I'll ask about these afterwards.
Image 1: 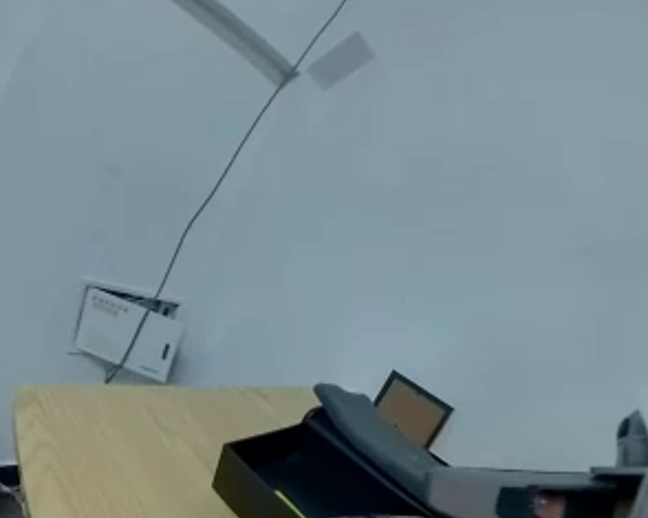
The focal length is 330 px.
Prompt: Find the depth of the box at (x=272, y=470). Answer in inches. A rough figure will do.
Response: The camera is 14 inches from the box at (x=272, y=470).

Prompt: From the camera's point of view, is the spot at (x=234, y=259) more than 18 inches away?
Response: yep

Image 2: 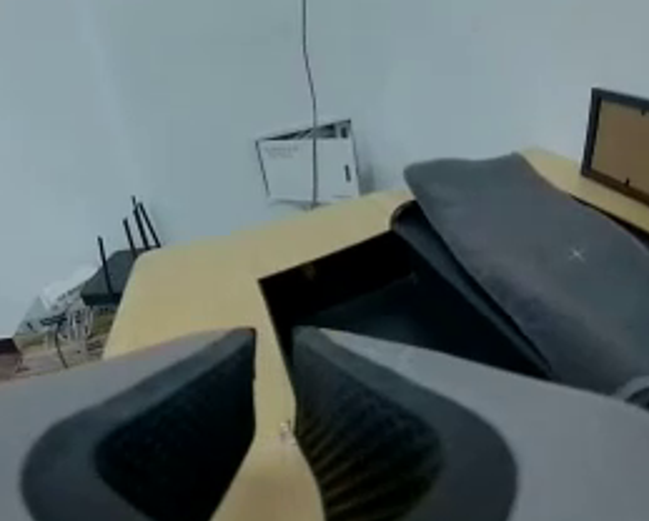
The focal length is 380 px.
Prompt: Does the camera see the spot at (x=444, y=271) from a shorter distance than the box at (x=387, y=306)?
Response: yep

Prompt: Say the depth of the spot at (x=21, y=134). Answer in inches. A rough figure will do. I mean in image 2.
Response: Around 36 inches.

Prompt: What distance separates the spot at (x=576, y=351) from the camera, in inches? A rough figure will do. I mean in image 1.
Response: It's roughly 18 inches from the lens.

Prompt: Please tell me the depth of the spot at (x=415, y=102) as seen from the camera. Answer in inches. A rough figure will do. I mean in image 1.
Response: 33 inches, roughly.

